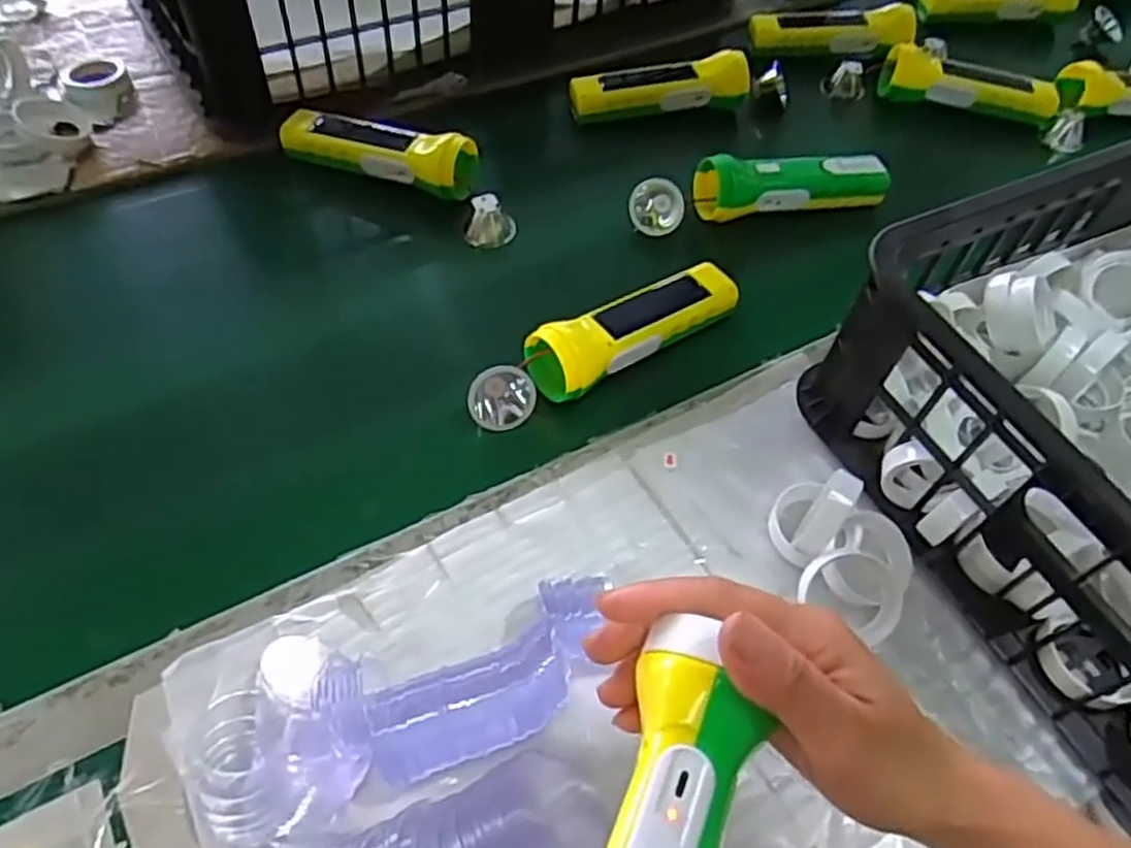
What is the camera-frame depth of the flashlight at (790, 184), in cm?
64.7
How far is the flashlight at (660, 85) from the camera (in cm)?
71.6
